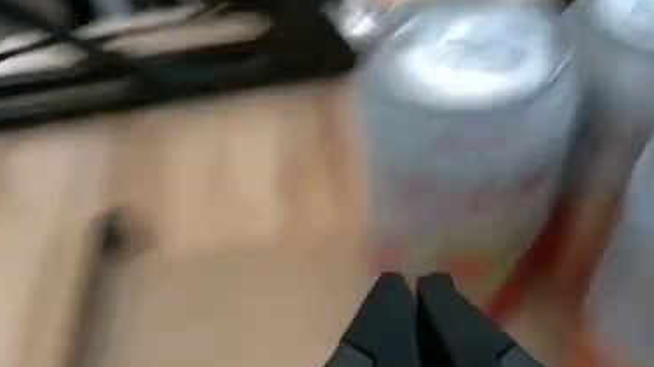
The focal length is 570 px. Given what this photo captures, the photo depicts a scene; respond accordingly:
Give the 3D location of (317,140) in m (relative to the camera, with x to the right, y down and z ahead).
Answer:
(-0.008, -0.040, 0.525)

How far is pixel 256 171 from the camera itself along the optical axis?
1.655ft

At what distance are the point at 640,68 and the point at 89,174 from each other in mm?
484

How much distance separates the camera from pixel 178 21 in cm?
67.8

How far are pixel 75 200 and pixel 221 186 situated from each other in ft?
0.43

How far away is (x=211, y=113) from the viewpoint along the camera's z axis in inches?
22.33

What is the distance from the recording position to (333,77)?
59.0 cm

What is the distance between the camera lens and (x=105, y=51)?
1.767 feet

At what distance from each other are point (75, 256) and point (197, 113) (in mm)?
182

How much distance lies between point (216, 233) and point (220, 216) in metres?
0.02

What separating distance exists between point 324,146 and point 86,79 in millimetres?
271

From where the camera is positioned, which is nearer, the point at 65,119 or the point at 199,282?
the point at 199,282

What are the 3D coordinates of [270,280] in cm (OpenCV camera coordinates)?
(-2.5, 4.3, 25.1)

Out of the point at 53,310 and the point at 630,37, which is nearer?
the point at 630,37

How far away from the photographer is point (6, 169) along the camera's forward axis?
1.781 ft

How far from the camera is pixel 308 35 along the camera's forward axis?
27.0 cm

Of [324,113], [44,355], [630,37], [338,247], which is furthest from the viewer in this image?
[324,113]

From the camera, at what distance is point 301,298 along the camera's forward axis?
24.4 cm

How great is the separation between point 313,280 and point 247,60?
0.40 m

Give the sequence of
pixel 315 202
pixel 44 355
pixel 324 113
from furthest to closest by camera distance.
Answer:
pixel 324 113, pixel 315 202, pixel 44 355

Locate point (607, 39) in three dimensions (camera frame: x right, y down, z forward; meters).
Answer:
(0.078, -0.040, 0.154)

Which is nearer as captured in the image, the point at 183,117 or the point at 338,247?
the point at 338,247

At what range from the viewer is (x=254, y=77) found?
1.906ft
